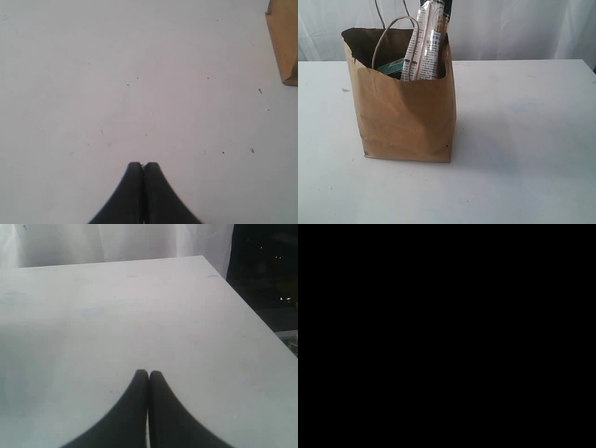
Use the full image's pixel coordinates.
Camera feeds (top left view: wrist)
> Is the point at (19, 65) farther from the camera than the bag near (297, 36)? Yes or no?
Yes.
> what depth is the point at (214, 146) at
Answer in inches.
It's about 9.4 inches away.
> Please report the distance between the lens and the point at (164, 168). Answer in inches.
I'd say 8.9 inches.
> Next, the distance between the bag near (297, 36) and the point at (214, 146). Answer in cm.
~13.3 centimeters
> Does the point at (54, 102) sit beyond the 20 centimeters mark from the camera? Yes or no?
Yes.
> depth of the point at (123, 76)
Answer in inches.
It's about 11.9 inches away.
